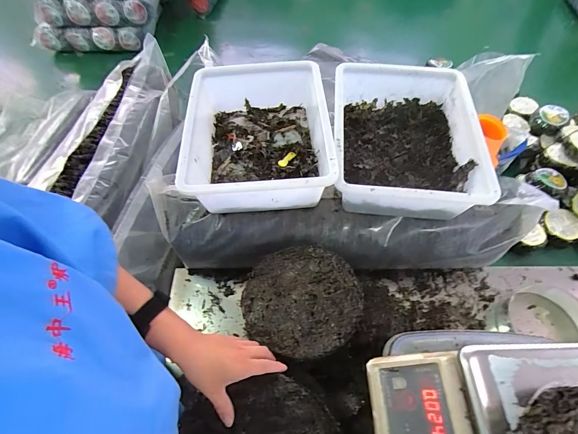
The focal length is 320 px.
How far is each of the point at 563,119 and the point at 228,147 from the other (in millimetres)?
1937

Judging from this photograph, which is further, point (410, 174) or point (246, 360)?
point (410, 174)

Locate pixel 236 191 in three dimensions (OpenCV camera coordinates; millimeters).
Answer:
(-88, -42, 536)

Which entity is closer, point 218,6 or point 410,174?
point 410,174

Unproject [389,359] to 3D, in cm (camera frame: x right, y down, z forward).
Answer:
(14.3, 20.3, 46.0)

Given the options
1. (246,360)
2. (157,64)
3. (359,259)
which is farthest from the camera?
(157,64)

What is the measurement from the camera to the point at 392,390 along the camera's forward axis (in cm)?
44.2

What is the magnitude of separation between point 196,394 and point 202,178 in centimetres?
36.2

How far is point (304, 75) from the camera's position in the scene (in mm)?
735

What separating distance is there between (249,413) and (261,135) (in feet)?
1.744

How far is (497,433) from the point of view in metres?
0.362

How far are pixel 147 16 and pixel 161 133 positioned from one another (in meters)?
1.500

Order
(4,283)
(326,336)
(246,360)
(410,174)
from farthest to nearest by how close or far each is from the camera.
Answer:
1. (410,174)
2. (326,336)
3. (246,360)
4. (4,283)

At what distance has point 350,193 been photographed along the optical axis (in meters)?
0.565

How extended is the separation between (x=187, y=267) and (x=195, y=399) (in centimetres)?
34.0

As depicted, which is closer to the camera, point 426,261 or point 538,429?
point 538,429

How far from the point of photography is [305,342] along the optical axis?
521 millimetres

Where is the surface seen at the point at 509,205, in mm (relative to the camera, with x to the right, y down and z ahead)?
(443, -24, 648)

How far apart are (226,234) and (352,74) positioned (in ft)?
1.480

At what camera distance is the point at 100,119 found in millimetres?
786

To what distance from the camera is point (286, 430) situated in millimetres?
430

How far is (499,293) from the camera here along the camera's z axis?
721 millimetres

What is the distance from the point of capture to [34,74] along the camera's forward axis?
2.125 m
